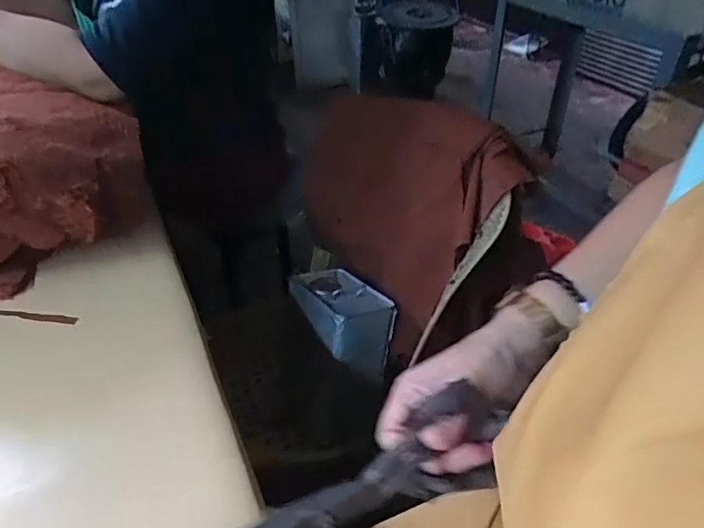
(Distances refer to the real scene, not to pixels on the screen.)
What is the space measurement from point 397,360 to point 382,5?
6.793 ft

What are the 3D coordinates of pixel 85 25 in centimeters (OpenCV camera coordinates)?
(-38.7, -34.5, 77.0)

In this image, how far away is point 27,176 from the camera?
45.0cm

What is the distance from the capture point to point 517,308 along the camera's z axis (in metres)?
0.38

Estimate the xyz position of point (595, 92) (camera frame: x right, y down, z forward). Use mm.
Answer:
(1079, -755, 2434)

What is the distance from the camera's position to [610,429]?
0.540 ft

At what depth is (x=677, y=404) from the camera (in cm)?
14.9

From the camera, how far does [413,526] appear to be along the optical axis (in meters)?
0.43

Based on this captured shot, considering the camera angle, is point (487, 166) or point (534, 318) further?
point (487, 166)

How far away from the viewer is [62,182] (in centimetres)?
47.5

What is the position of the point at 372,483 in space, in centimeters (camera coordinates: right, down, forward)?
(1.2, 12.9, 31.1)

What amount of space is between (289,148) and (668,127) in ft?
2.82

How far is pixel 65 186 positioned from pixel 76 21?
0.46 m

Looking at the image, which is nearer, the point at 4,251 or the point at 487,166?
the point at 4,251

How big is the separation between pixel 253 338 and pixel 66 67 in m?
0.63

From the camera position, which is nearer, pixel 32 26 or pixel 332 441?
pixel 32 26

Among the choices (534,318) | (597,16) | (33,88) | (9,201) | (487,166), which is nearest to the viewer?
(534,318)

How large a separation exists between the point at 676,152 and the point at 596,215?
1.18 m

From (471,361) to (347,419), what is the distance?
0.55 metres

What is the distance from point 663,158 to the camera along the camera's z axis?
49.42 inches

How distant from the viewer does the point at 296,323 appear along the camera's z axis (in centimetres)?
116.1

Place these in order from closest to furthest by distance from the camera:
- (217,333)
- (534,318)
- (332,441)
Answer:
(534,318)
(332,441)
(217,333)

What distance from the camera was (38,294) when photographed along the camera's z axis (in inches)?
20.12
